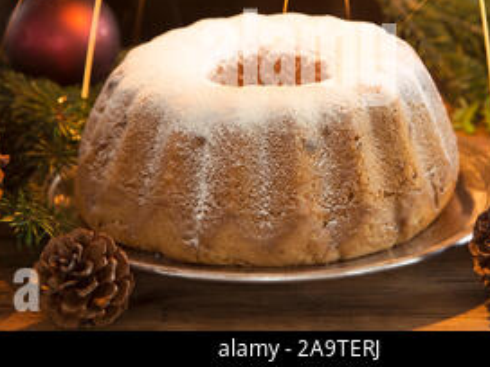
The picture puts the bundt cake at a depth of 84.4cm.
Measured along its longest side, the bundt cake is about 20.1cm.
